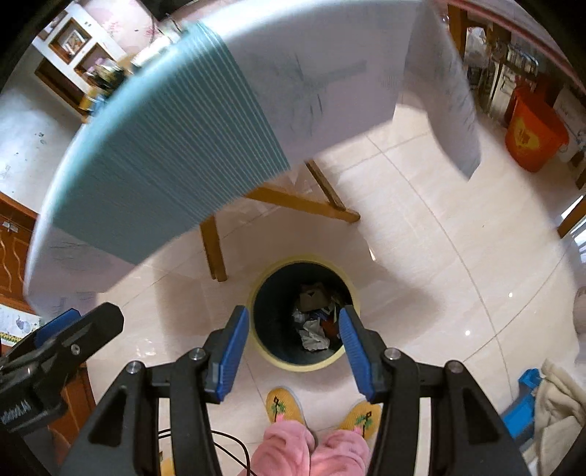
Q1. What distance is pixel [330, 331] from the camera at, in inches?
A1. 22.6

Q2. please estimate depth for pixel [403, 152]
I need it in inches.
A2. 29.1

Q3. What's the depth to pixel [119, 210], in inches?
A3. 6.3

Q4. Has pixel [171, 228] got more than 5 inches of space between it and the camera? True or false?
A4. True.

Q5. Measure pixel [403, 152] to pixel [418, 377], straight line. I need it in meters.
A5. 0.891

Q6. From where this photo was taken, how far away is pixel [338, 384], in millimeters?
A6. 575

